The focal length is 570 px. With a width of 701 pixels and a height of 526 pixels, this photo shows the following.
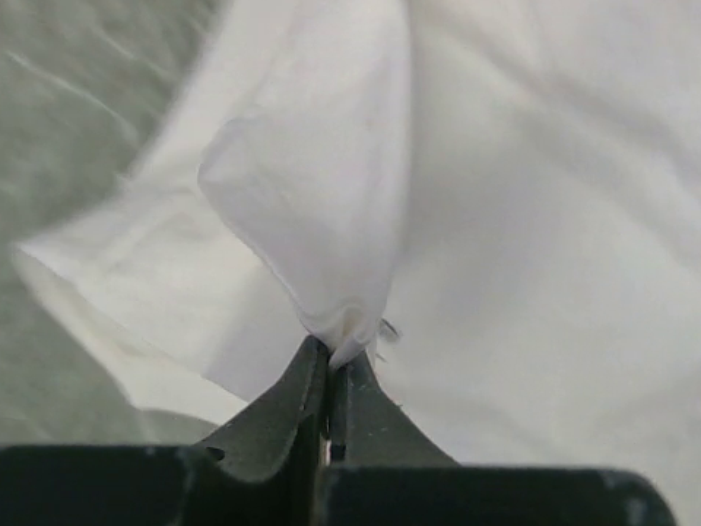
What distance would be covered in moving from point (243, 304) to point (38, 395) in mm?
132

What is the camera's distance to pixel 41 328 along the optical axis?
334mm

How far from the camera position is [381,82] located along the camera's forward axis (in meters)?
0.322

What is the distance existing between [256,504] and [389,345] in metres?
0.296

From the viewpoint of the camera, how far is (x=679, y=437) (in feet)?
1.117

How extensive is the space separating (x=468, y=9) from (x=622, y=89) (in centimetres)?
10.4

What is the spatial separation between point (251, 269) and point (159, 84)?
0.120 m

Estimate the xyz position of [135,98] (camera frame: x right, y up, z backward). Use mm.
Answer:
(-125, 95, -335)

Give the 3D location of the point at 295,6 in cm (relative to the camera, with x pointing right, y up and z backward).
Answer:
(-3.1, 14.5, -32.9)

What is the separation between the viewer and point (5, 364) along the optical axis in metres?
0.334

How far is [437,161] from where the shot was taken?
337 millimetres

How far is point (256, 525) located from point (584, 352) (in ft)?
1.079

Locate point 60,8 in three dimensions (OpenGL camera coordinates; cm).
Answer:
(-16.7, 14.7, -33.5)

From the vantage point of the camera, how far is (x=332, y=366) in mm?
122

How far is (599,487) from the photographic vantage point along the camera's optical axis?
0.032 m

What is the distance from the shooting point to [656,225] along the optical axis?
1.114 ft

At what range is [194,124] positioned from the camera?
333 millimetres
